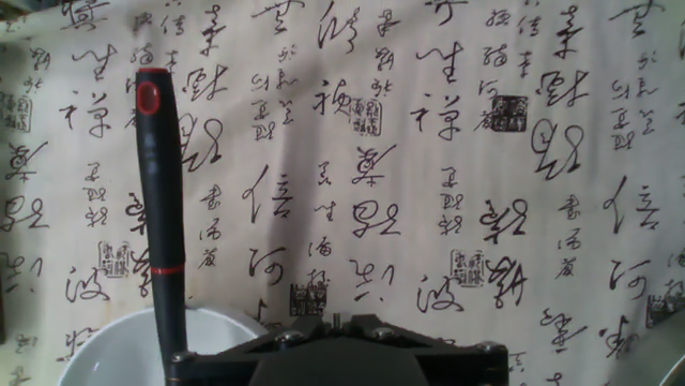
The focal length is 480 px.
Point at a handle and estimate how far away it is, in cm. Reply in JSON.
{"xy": [157, 132], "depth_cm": 29.7}
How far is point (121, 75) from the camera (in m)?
0.418
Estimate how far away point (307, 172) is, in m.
0.419
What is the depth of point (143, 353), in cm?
38.3
